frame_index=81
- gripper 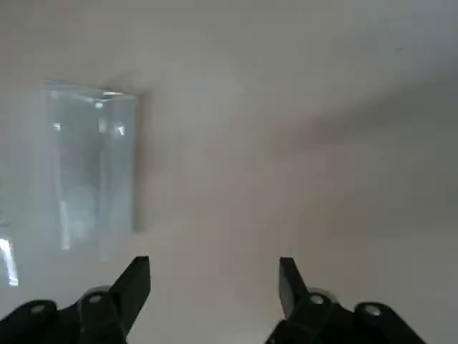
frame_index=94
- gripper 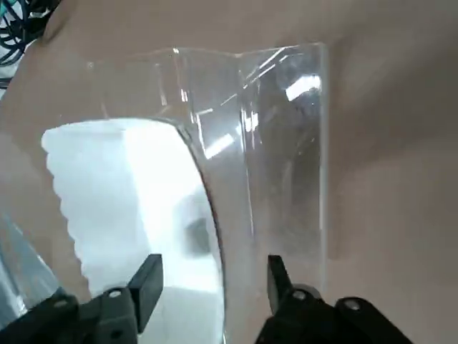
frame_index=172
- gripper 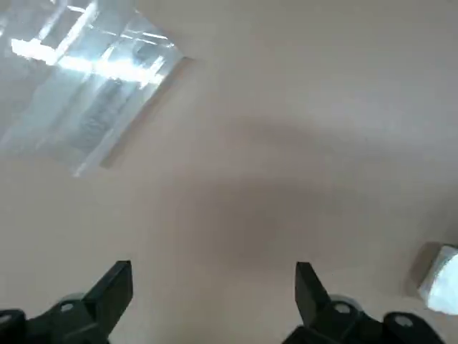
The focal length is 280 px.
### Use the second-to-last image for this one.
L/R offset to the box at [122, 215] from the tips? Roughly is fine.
For the box at [122, 215]: 0.07 meters left.

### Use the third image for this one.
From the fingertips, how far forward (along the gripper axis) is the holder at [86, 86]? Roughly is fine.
0.28 meters along the approach axis.

